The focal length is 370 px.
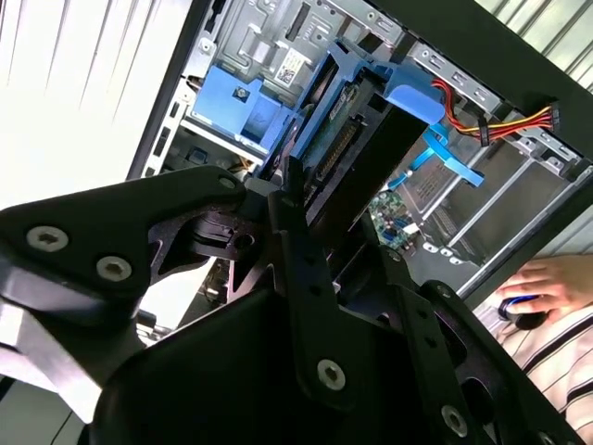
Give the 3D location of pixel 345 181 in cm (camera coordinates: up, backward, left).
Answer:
(1.3, -12.4, -1.7)

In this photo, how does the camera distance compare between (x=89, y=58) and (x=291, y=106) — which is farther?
(x=89, y=58)

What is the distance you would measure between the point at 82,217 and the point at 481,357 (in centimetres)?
10.7

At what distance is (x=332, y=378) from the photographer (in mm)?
68

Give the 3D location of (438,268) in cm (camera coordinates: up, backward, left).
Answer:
(-5.9, -44.9, -17.6)

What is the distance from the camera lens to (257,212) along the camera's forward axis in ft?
0.374

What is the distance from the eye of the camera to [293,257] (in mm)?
91

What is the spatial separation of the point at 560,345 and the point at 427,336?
81.3 cm

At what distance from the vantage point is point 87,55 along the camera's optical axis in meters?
0.411

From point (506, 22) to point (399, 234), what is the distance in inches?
10.88

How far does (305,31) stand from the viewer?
0.838ft

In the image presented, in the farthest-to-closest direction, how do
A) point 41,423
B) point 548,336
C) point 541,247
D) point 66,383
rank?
point 41,423 > point 548,336 > point 541,247 > point 66,383

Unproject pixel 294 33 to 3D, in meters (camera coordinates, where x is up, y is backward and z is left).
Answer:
(0.131, -0.255, 0.001)

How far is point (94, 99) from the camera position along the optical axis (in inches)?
17.19

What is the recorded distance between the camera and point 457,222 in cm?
45.0

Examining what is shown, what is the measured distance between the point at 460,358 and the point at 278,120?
8.55 inches

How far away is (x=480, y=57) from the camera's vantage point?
254mm

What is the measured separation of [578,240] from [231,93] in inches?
22.22

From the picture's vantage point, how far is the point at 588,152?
0.291 meters

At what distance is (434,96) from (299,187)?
0.170ft

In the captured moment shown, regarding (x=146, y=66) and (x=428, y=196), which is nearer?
(x=428, y=196)

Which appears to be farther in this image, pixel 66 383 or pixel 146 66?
pixel 146 66

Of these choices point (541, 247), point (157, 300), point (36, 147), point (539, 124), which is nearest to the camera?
point (539, 124)
